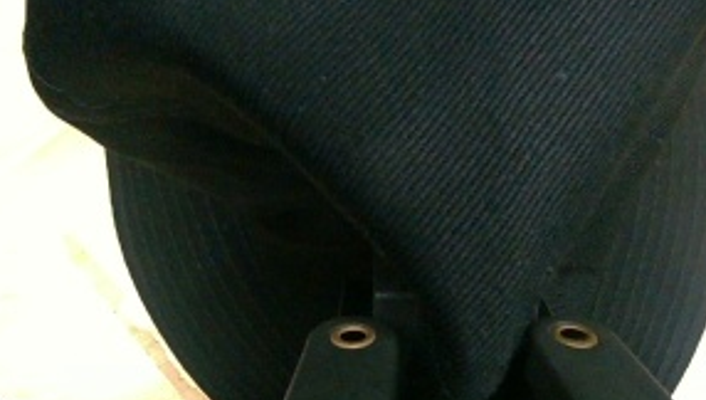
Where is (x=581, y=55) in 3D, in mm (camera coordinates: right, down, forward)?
(31, -20, 72)

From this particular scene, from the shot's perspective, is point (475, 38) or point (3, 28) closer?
point (475, 38)

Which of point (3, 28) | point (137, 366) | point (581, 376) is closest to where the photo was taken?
point (581, 376)

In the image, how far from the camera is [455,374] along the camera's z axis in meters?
0.07

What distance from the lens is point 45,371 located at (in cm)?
30.3

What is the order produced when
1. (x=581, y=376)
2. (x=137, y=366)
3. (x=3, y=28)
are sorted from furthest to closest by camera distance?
(x=3, y=28)
(x=137, y=366)
(x=581, y=376)

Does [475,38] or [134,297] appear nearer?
[475,38]

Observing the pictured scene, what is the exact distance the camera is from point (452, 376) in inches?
2.97

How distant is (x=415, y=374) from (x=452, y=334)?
0.043 feet

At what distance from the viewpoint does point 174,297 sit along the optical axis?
0.517 feet

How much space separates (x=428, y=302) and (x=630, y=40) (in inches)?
1.80

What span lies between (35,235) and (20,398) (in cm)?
9.3

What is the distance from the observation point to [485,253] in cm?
7.1

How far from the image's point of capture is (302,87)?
0.07 metres

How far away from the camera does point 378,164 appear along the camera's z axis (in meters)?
0.07

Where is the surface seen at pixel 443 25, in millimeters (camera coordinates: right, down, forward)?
(12, -24, 74)

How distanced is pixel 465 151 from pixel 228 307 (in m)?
0.10

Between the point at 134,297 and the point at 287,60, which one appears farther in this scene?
the point at 134,297

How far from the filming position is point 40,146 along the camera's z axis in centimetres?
34.2

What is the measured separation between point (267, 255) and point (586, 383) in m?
0.10

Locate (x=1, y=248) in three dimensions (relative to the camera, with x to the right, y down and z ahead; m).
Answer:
(-0.207, 0.029, 0.325)

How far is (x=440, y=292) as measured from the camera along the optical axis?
72 mm
